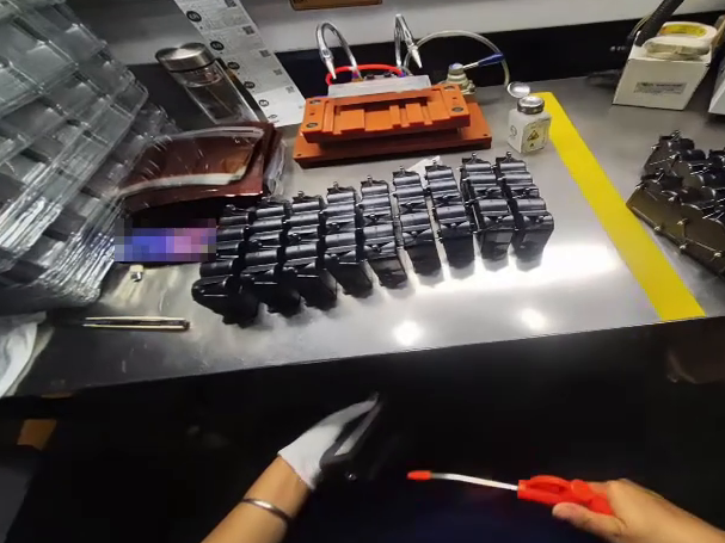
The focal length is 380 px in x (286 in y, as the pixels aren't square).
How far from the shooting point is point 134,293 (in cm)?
63.7

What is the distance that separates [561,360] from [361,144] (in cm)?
116.8

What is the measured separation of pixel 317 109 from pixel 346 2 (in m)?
0.238

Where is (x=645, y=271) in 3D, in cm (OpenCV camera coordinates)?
(33.7, 0.2, 38.7)

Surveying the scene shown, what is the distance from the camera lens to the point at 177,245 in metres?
0.599

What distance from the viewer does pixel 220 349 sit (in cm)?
48.3

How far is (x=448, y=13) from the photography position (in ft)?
1.906

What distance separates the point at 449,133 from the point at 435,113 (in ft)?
0.155

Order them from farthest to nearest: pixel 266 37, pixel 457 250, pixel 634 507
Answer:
pixel 266 37, pixel 457 250, pixel 634 507

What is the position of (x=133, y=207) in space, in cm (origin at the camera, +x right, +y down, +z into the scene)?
(-32.1, -12.7, 63.7)

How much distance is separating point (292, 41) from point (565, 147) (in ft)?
1.775

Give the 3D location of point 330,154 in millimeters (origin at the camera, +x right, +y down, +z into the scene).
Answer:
(-49, -262, 647)

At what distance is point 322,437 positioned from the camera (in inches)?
19.24

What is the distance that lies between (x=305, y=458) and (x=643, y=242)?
20.97 inches

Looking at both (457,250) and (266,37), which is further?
(266,37)

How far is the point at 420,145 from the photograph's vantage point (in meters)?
0.611

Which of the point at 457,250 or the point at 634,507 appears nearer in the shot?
the point at 634,507

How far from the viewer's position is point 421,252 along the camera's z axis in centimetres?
44.5

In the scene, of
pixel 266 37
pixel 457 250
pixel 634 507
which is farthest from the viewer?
pixel 266 37

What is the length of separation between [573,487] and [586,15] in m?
0.875

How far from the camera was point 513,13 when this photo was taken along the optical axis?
0.558 meters

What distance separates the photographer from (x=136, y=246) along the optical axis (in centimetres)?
60.2
